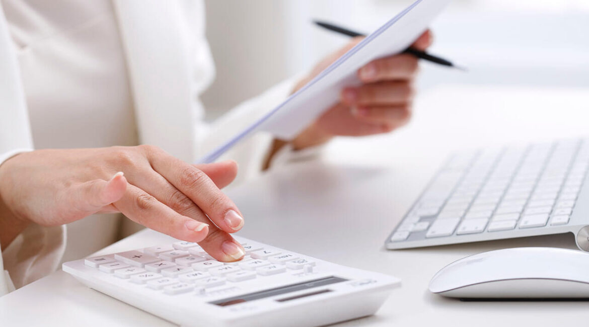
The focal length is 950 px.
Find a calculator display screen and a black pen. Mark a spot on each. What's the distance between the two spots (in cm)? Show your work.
Calculator display screen: pixel (283, 291), depth: about 47.4 cm
Black pen: pixel (406, 51), depth: about 85.8 cm
Offset in the image plane: about 19.6 cm
Depth offset = 85.8 - 47.4 = 38.4 cm
Distance = sqrt(offset in the image plane^2 + depth offset^2) = sqrt(19.6^2 + 38.4^2) = 43.1 cm
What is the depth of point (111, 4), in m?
0.842
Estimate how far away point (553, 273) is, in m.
0.480
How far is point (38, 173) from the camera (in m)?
0.583
